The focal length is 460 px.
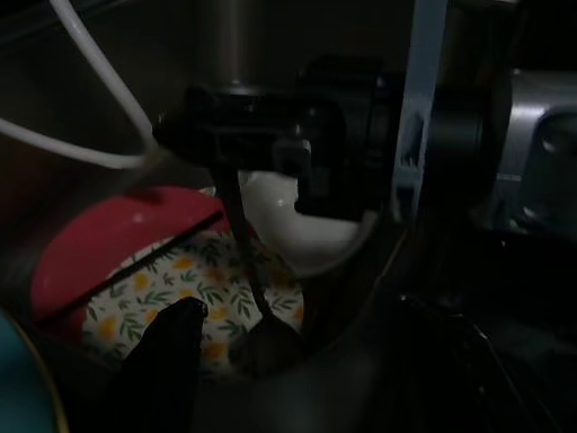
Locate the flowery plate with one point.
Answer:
[186,289]

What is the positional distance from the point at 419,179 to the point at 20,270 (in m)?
0.38

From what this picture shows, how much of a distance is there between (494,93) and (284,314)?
0.875 ft

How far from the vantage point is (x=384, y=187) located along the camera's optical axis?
7.30 inches

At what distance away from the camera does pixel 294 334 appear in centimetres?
37.7

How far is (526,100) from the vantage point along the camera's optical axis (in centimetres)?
15.7

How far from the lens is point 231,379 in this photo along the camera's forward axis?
35.5cm

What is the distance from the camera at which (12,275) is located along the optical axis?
40.3cm

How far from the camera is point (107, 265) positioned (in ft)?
1.39

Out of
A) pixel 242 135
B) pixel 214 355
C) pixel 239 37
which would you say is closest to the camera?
pixel 242 135

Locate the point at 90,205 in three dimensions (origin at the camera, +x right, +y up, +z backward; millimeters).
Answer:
(-208, 11, -473)

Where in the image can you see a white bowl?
(299, 229)

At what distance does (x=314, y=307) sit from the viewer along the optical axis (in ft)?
1.30

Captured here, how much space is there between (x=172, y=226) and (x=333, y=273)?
0.17m

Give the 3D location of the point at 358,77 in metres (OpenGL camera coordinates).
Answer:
(0.027, 0.054, -0.180)

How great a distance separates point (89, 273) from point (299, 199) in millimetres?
296

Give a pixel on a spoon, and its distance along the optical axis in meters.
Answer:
(263, 329), 0.382 meters

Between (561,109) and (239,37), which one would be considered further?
(239,37)

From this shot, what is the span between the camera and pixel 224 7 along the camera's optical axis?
571mm

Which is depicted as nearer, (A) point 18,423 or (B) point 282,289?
(A) point 18,423
